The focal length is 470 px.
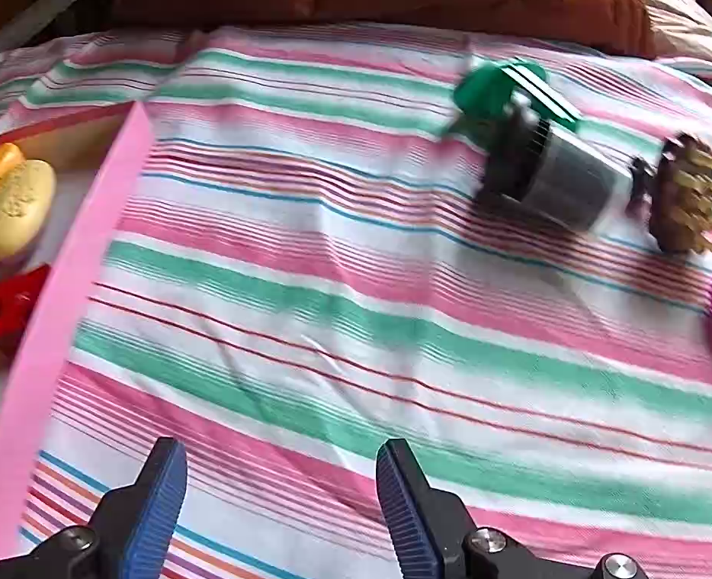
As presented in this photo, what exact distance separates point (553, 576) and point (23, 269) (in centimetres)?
24.6

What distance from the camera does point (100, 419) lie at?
150 mm

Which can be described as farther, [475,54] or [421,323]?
[475,54]

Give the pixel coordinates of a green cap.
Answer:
[499, 93]

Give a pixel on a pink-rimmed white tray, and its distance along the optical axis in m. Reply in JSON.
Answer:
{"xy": [53, 317], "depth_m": 0.152}

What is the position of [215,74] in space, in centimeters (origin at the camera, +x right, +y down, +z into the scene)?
(-9.0, -14.9, 28.7)

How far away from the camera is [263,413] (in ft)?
0.51

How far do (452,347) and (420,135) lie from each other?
13.2 centimetres

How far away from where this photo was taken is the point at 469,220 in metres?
0.21

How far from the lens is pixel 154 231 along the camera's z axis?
0.675ft

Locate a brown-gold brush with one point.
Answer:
(684, 203)

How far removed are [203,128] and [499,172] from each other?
168mm

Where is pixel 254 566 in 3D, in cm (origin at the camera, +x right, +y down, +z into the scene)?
(-2.8, 8.5, 12.3)

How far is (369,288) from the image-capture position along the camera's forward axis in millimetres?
190

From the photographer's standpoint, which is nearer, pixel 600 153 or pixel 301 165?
pixel 600 153

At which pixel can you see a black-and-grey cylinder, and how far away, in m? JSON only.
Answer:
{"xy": [550, 176], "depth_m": 0.187}

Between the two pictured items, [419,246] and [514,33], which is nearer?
[419,246]

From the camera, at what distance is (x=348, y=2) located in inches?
12.69

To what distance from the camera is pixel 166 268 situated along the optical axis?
19.3 cm

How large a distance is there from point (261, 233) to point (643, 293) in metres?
0.18

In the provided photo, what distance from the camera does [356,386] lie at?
16.3 centimetres
